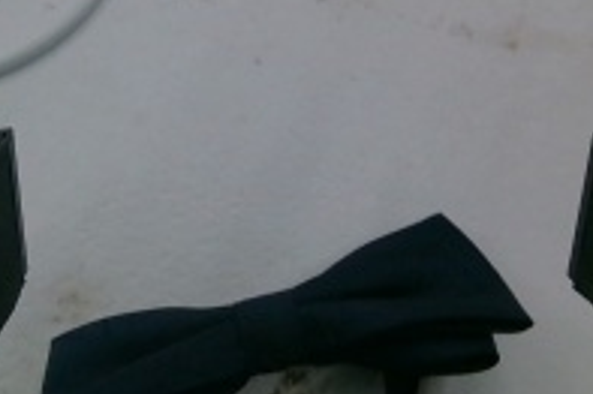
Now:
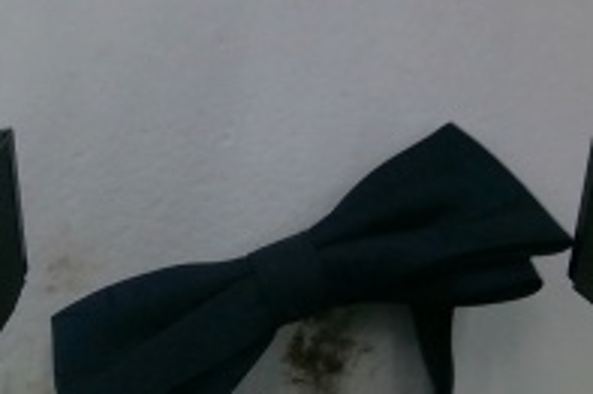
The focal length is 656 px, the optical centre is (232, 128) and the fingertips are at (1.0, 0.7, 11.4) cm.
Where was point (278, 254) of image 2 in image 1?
[261, 305]
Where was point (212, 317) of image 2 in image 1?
[189, 350]
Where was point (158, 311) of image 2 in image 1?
[144, 341]
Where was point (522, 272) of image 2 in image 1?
[485, 345]
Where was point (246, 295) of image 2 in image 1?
[224, 336]
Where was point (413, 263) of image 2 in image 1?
[381, 324]
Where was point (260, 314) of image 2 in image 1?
[235, 355]
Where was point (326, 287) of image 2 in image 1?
[300, 338]
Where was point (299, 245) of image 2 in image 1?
[281, 300]
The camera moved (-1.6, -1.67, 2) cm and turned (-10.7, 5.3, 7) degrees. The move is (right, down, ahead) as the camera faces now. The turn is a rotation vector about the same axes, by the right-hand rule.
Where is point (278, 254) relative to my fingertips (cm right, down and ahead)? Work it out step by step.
Same point in image 1: (261, 305)
Lens distortion: small
With the camera's turn undone = (261, 305) rotated by (10.7, -5.3, -7) degrees = (214, 178)
Shift in y = 178 - 254 = -76 px
Pixels from centre = 178 - 128 = 50 px
Depth = (focal length * move down - pixels from centre * move ahead) / shift = (656 * (-1.67) - 50 * 2) / (-76) = (-1095.52 - 100) / (-76) = -1195.52 / (-76) = 15.7 cm
Right of the camera = (x - centre x) * depth / focal length = (278 - 232) * 15.7 / 656 = 1.1 cm
Down from the camera = (y - centre y) * depth / focal length = (254 - 128) * 15.7 / 656 = 3.0 cm
From the fingertips = (right, down, depth) - fingertips = (1.1, 3.0, 15.7) - (1.0, 0.7, 11.4) = (0.1, 2.3, 4.3) cm
Is that point where the fingertips would close? no
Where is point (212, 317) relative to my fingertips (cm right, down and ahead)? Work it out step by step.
Same point in image 1: (189, 350)
Lens distortion: small
With the camera's turn undone = (189, 350) rotated by (10.7, -5.3, -7) degrees = (150, 229)
Shift in y = 229 - 317 = -88 px
Pixels from centre = 229 - 128 = 101 px
Depth = (focal length * move down - pixels from centre * move ahead) / shift = (656 * (-1.67) - 101 * 2) / (-88) = (-1095.52 - 202) / (-88) = -1297.52 / (-88) = 14.7 cm
Right of the camera = (x - centre x) * depth / focal length = (212 - 232) * 14.7 / 656 = -0.4 cm
Down from the camera = (y - centre y) * depth / focal length = (317 - 128) * 14.7 / 656 = 4.2 cm
From the fingertips = (right, down, depth) - fingertips = (-0.4, 4.2, 14.7) - (1.0, 0.7, 11.4) = (-1.4, 3.5, 3.3) cm
Is that point where the fingertips would close? no
